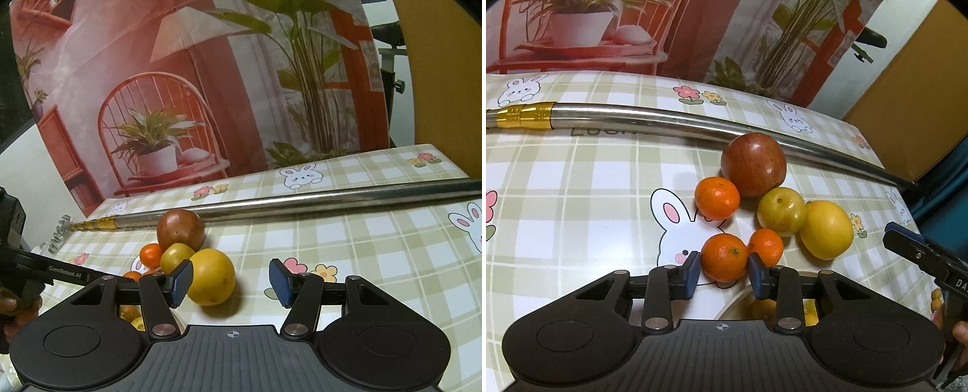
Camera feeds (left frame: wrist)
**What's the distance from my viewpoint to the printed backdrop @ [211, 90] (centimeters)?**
Somewhere near 54.0 cm.

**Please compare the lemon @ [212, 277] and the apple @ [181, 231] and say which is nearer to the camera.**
It's the lemon.

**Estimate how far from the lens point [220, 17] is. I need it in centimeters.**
It's roughly 41.2 cm from the lens.

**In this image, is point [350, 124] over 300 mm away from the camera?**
Yes.

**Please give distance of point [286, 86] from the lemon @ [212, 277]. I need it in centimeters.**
approx 51.1 cm

